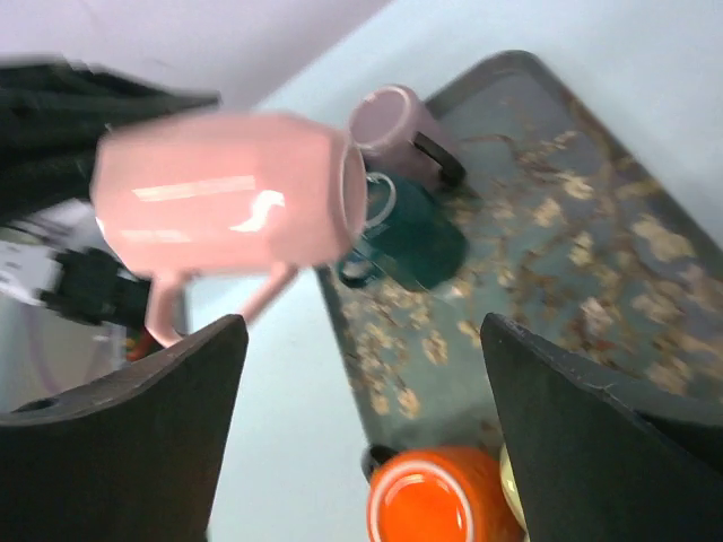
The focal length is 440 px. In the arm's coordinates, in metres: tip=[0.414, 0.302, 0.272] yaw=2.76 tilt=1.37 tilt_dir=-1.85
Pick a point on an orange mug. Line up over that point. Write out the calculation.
Orange mug: pixel (435, 494)
Spot straight below the gripper: (507, 418)
Error right in the picture ~ -0.036 m
Error up in the picture ~ -0.053 m
Picture right, in the arm's axes = (cos(yaw), sin(yaw)) = (cos(2.76), sin(2.76)) = (-0.928, 0.372)
Picture up, in the arm's axes = (-sin(yaw), cos(yaw)) = (-0.372, -0.928)
Move = error right * picture right + error up * picture up = -0.036 * (-0.928, 0.372) + (-0.053) * (-0.372, -0.928) = (0.053, 0.036) m
Goal = tip + move = (0.414, 0.302) + (0.053, 0.036) = (0.467, 0.338) m
Distance to move = sqrt(0.053**2 + 0.036**2) = 0.064 m
Lined up to begin with (within 0.02 m)? 0.064 >= 0.02, so no
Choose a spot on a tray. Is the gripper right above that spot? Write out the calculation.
Tray: pixel (585, 253)
Spot straight below the gripper: (507, 418)
Error right in the picture ~ 0.082 m
Error up in the picture ~ 0.124 m
Picture right, in the arm's axes = (cos(yaw), sin(yaw)) = (cos(2.76), sin(2.76)) = (-0.928, 0.372)
Picture up, in the arm's axes = (-sin(yaw), cos(yaw)) = (-0.372, -0.928)
Move = error right * picture right + error up * picture up = 0.082 * (-0.928, 0.372) + 0.124 * (-0.372, -0.928) = (-0.122, -0.085) m
Goal = tip + move = (0.414, 0.302) + (-0.122, -0.085) = (0.292, 0.217) m
Distance to move = sqrt((-0.122)**2 + (-0.085)**2) = 0.149 m
Lined up (within 0.02 m)? 0.149 >= 0.02, so no
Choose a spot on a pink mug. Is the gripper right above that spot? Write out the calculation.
Pink mug: pixel (246, 194)
Spot straight below the gripper: (507, 418)
Error right in the picture ~ -0.050 m
Error up in the picture ~ 0.062 m
Picture right, in the arm's axes = (cos(yaw), sin(yaw)) = (cos(2.76), sin(2.76)) = (-0.928, 0.372)
Picture up, in the arm's axes = (-sin(yaw), cos(yaw)) = (-0.372, -0.928)
Move = error right * picture right + error up * picture up = -0.050 * (-0.928, 0.372) + 0.062 * (-0.372, -0.928) = (0.023, -0.076) m
Goal = tip + move = (0.414, 0.302) + (0.023, -0.076) = (0.437, 0.226) m
Distance to move = sqrt(0.023**2 + (-0.076)**2) = 0.079 m
Lined up (within 0.02 m)? 0.079 >= 0.02, so no
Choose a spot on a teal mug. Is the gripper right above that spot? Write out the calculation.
Teal mug: pixel (410, 243)
Spot straight below the gripper: (507, 418)
Error right in the picture ~ -0.042 m
Error up in the picture ~ 0.127 m
Picture right, in the arm's axes = (cos(yaw), sin(yaw)) = (cos(2.76), sin(2.76)) = (-0.928, 0.372)
Picture up, in the arm's axes = (-sin(yaw), cos(yaw)) = (-0.372, -0.928)
Move = error right * picture right + error up * picture up = -0.042 * (-0.928, 0.372) + 0.127 * (-0.372, -0.928) = (-0.008, -0.133) m
Goal = tip + move = (0.414, 0.302) + (-0.008, -0.133) = (0.406, 0.169) m
Distance to move = sqrt((-0.008)**2 + (-0.133)**2) = 0.133 m
Lined up (within 0.02 m)? 0.133 >= 0.02, so no
